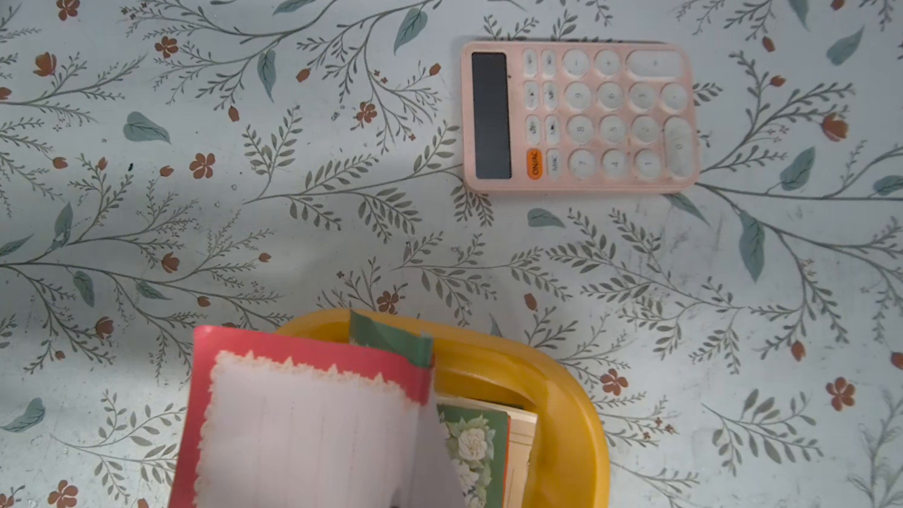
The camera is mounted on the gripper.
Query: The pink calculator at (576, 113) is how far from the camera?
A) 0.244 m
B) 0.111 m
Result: A)
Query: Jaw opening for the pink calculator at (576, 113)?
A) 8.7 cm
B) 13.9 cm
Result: A)
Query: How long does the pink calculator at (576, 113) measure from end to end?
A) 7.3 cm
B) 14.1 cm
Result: B)
